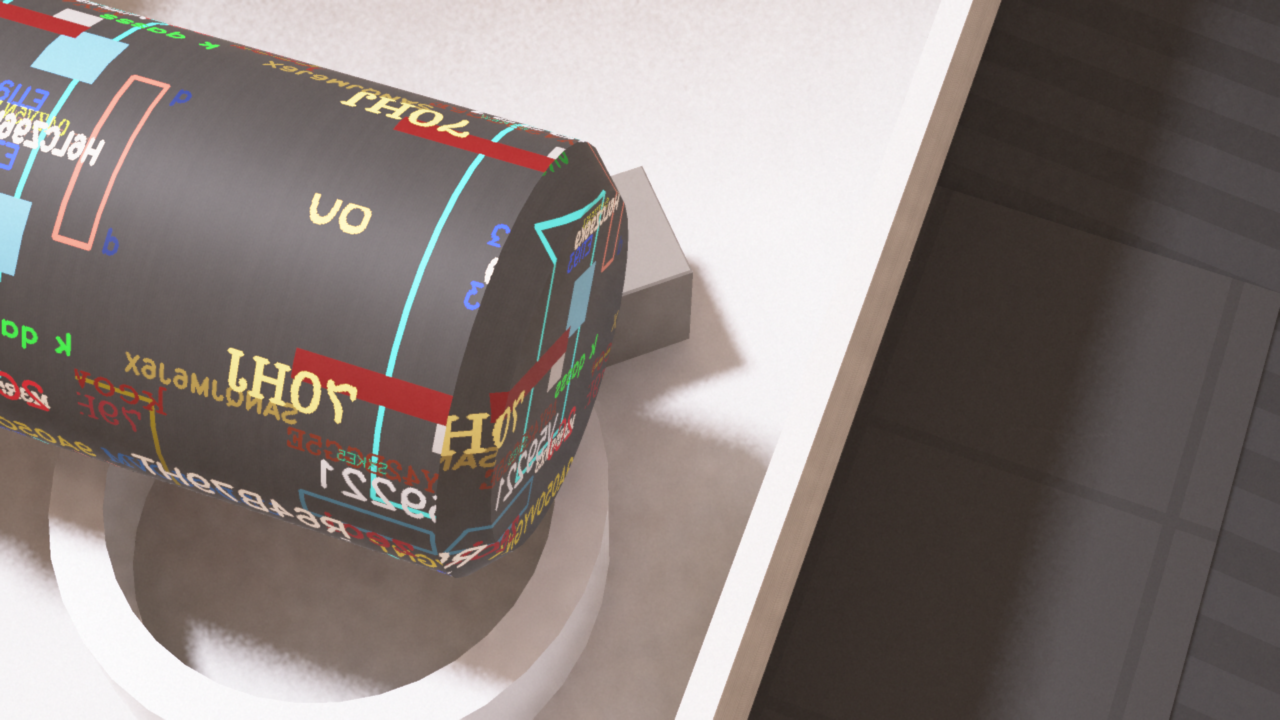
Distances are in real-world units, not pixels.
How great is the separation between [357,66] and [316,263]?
140 mm

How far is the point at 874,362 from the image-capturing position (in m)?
0.39

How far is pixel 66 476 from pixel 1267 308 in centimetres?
22.5

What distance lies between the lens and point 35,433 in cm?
31.9

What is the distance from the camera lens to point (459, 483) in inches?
11.44

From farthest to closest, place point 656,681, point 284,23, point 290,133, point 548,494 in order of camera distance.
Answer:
point 284,23 → point 656,681 → point 548,494 → point 290,133

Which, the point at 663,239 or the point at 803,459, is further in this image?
the point at 663,239

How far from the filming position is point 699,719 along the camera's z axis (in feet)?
0.92

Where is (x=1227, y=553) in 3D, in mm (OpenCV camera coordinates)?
(106, 35, 374)

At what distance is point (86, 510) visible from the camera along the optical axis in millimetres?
346

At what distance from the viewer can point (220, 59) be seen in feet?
1.02

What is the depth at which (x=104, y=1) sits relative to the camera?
42.7 cm

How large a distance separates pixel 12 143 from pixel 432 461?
0.08 metres

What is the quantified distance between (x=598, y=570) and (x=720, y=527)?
0.03 m

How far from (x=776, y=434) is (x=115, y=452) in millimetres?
125

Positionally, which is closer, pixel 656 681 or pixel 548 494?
pixel 548 494

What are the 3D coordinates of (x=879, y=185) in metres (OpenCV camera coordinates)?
(0.037, -0.027, 0.320)

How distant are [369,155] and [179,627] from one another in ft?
0.36

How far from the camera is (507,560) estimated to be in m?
0.37

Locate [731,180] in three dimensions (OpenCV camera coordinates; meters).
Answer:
(0.018, -0.035, 0.407)

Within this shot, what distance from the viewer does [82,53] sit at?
30.7 cm

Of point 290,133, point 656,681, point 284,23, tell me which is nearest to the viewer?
point 290,133

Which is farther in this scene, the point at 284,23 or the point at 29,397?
the point at 284,23
